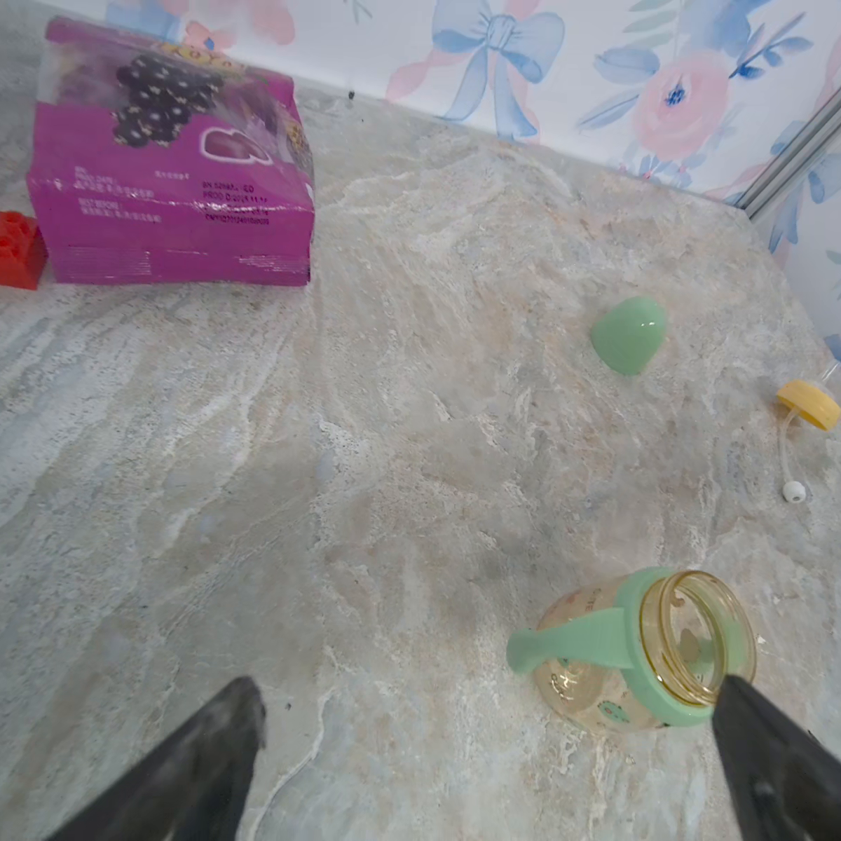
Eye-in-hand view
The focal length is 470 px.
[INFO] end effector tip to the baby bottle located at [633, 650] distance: 12.6 centimeters
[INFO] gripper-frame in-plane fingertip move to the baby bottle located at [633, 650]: 6.0 centimeters right and 8.0 centimeters down
